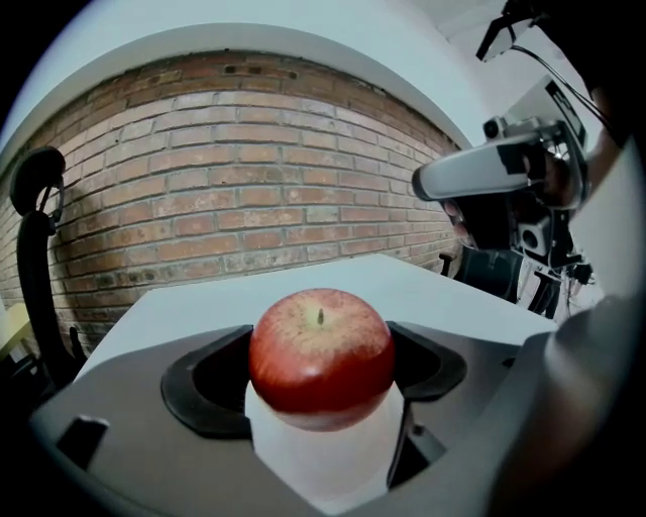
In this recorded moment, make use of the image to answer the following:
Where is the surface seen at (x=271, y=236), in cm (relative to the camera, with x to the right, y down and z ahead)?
(-14.1, -5.5, 40.4)

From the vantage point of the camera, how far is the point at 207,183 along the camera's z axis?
30.0 centimetres

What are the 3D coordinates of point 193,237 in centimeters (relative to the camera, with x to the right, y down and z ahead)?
(-32.4, -4.8, 31.4)

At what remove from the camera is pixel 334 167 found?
1.412 feet

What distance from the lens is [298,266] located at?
0.460m

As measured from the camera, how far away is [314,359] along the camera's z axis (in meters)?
0.061

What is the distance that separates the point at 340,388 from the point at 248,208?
1.338 feet

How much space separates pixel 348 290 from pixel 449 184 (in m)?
0.288

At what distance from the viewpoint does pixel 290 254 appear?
0.440 metres

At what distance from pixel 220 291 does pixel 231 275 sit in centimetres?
7.1

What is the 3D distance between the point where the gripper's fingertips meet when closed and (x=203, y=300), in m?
0.317

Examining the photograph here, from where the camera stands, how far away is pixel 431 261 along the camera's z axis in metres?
0.829

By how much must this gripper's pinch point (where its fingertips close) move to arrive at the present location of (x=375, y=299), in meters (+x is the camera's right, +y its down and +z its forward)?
(0.098, 0.032, 0.179)

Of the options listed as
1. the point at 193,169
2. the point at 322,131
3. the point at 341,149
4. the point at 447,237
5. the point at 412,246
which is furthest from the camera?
the point at 447,237

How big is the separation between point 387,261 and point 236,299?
46.4cm

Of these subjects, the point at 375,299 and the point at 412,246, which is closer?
the point at 375,299

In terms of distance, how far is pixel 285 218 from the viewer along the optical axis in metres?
0.410

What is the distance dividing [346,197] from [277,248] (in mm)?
273

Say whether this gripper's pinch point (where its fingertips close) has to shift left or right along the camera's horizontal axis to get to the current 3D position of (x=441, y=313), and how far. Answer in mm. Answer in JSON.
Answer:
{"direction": "right", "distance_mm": 208}

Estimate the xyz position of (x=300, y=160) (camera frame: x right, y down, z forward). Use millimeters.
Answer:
(-62, -272, 383)

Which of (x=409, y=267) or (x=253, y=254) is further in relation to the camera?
(x=409, y=267)

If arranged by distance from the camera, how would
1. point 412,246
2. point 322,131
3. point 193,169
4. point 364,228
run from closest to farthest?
point 193,169
point 322,131
point 364,228
point 412,246

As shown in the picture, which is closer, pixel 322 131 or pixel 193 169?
pixel 193 169

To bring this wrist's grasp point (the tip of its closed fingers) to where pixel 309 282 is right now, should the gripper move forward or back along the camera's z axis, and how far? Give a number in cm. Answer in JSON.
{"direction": "forward", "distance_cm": 26.1}

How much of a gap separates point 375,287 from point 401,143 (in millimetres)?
617

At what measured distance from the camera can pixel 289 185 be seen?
390 mm

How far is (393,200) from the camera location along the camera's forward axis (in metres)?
0.565
